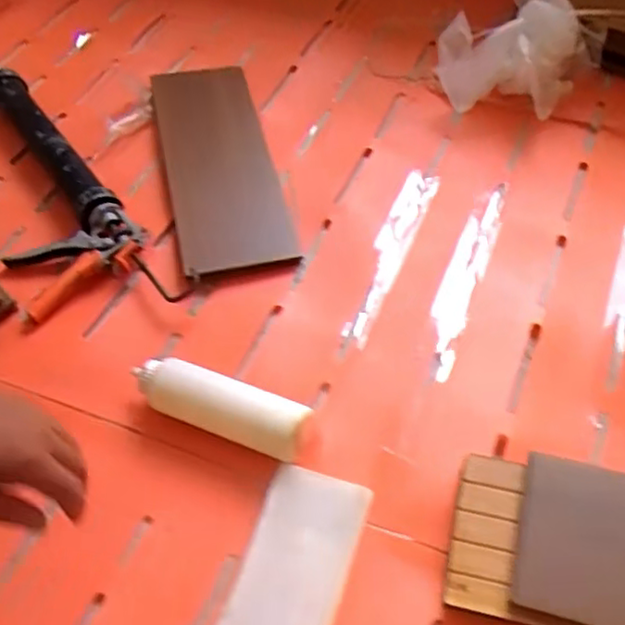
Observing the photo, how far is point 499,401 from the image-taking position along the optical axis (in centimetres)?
72.9

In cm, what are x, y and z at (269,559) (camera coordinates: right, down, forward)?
(-4.1, 24.0, 63.4)

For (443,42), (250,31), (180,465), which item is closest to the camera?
(180,465)

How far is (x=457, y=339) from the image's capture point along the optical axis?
0.79m

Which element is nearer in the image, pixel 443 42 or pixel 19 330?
pixel 19 330

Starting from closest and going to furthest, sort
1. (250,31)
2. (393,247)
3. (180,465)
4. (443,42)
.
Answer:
(180,465), (393,247), (443,42), (250,31)

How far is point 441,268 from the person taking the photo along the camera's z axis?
87.1 centimetres

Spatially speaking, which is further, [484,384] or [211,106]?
[211,106]

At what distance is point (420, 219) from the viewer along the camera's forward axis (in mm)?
973

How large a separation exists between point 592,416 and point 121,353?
1.817 feet

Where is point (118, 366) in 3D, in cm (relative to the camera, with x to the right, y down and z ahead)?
(-23.6, 6.6, 81.2)

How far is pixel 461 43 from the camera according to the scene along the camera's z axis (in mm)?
1081

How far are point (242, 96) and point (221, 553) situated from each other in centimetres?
68.3

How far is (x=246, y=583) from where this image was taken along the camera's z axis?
62.2cm

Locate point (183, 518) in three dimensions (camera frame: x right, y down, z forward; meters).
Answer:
(-0.131, 0.210, 0.669)

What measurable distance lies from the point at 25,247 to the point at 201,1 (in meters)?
0.56

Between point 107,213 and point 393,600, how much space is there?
59.2 centimetres

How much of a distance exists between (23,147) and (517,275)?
735 mm

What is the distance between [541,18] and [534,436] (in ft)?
2.07

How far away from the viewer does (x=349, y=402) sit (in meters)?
0.75

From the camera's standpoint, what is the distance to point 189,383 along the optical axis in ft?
2.34

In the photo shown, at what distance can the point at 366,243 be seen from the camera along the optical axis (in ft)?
2.92
